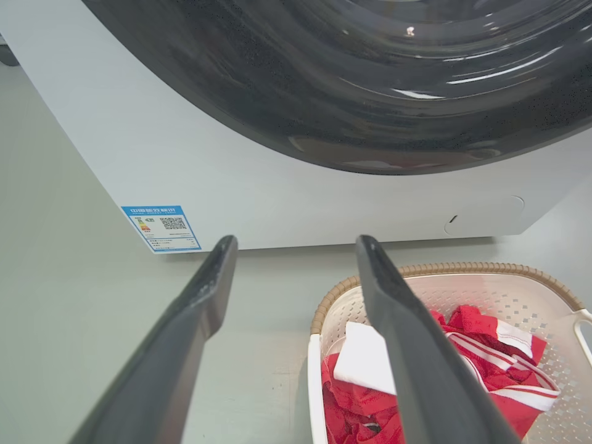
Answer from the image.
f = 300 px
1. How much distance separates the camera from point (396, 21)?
The z-distance from the camera to point (396, 21) is 18.6cm.
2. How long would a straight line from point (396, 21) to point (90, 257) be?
Point (396, 21) and point (90, 257) sit about 50.9cm from each other.
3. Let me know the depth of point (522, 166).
The scene depth at point (522, 166) is 28.6cm.
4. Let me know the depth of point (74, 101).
The photo places point (74, 101) at a depth of 20.9cm.
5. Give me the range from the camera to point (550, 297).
The camera's distance to point (550, 297) comes out to 31.0cm.
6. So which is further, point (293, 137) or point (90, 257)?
Of point (293, 137) and point (90, 257), the one farther from the camera is point (90, 257).
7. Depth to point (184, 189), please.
As far as I can tell, point (184, 189) is 28.6cm from the camera.
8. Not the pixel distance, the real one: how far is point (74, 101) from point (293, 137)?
Between point (74, 101) and point (293, 137), the distance is 15.6cm.
